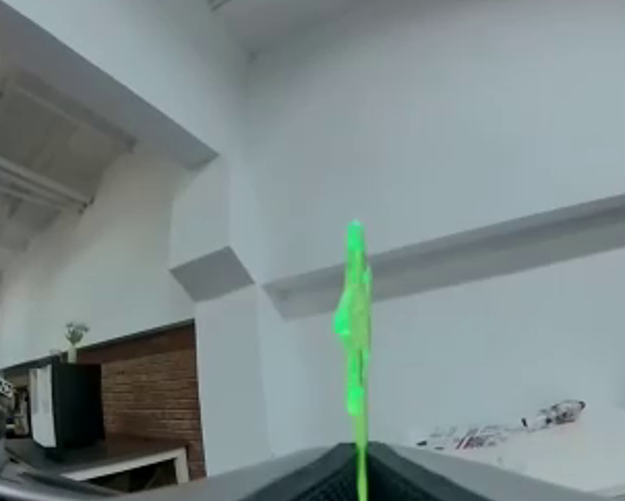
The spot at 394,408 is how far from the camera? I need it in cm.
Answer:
111
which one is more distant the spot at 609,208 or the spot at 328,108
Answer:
spot at 328,108
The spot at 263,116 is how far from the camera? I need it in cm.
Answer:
182
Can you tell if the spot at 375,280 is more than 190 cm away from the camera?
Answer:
No
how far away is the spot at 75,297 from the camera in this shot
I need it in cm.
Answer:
250
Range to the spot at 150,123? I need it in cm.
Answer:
142
